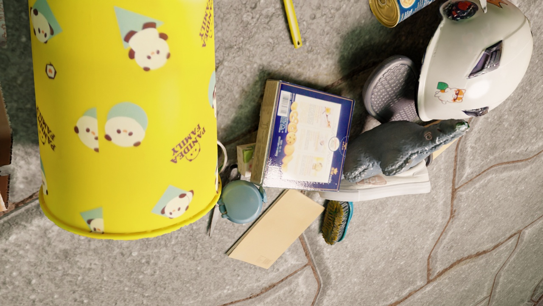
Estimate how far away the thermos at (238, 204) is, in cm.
62.9
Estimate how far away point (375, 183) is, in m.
0.809
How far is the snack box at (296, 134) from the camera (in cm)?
70.2
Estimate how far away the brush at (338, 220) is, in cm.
94.4
